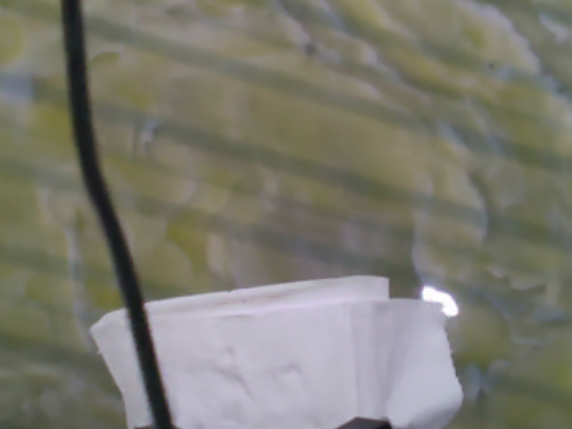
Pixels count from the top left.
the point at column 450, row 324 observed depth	37.1 cm
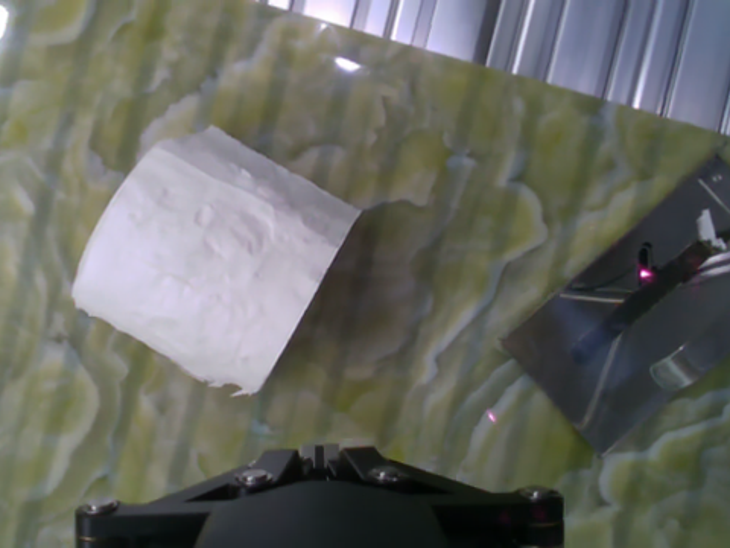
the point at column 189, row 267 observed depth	32.5 cm
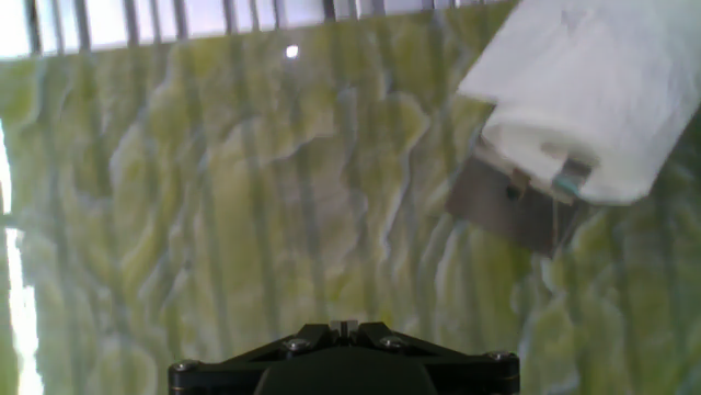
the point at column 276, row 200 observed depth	39.8 cm
